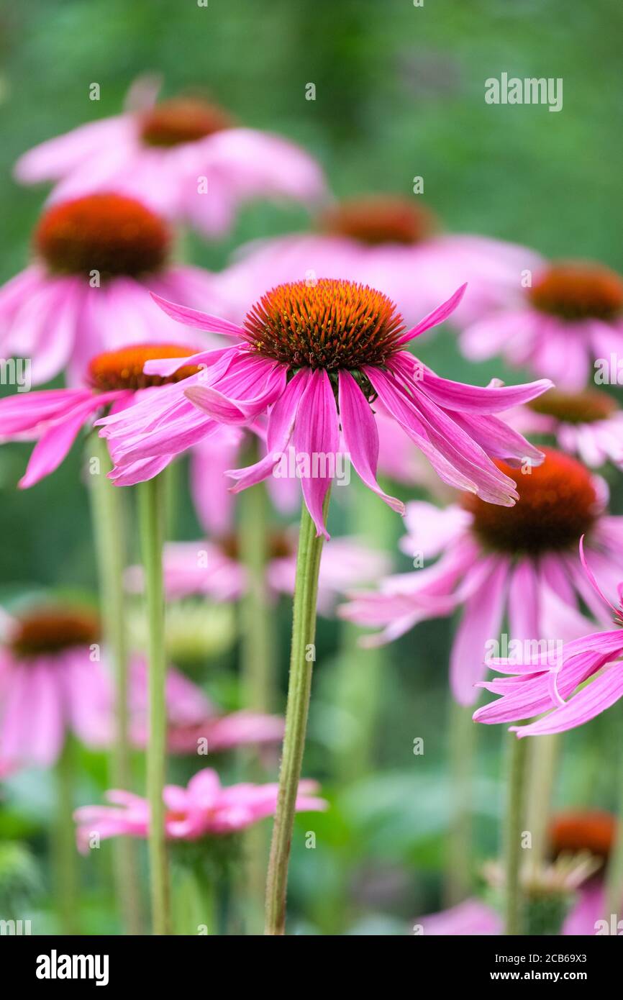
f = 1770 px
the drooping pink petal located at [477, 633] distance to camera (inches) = 18.2
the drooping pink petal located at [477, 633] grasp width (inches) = 0.4
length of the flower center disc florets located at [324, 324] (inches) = 1.3
